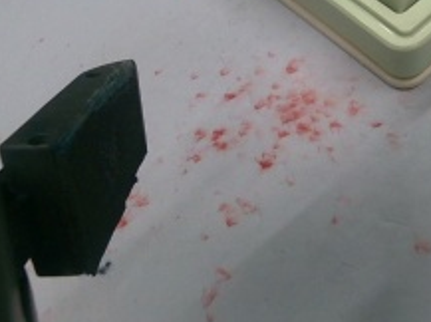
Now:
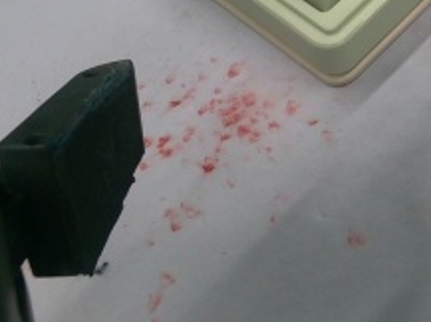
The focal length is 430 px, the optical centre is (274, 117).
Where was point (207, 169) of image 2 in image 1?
[264, 166]
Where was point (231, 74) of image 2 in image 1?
[290, 70]
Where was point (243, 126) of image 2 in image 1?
[302, 124]
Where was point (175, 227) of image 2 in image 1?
[231, 222]
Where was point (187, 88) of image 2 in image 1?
[243, 82]
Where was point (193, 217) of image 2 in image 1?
[249, 213]
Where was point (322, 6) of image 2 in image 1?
[398, 8]
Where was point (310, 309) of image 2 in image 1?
[375, 315]
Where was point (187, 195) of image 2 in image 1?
[243, 191]
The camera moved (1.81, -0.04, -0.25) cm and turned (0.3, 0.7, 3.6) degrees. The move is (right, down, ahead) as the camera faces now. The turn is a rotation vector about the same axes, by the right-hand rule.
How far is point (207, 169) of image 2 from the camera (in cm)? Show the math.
Same point in image 1: (264, 166)
Lens distortion: small
With the camera's turn undone = (264, 166) rotated by (-0.3, -0.7, -3.6) degrees = (262, 169)
Shift in x = 262 - 207 = 55 px
Pixels from centre = 262 - 274 = -12 px
Depth = (focal length * move right - pixels from centre * move ahead) / shift = (430 * 1.81 - (-12) * (-0.25)) / 55 = (778.3 - 3) / 55 = 775.3 / 55 = 14.1 cm
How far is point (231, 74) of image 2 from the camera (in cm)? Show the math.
Same point in image 1: (290, 70)
Lens distortion: small
With the camera's turn undone = (290, 70) rotated by (-0.3, -0.7, -3.6) degrees = (282, 72)
Shift in x = 282 - 231 = 51 px
Pixels from centre = 282 - 274 = 8 px
Depth = (focal length * move right - pixels from centre * move ahead) / shift = (430 * 1.81 - 8 * (-0.25)) / 51 = (778.3 - (-2)) / 51 = 780.3 / 51 = 15.3 cm
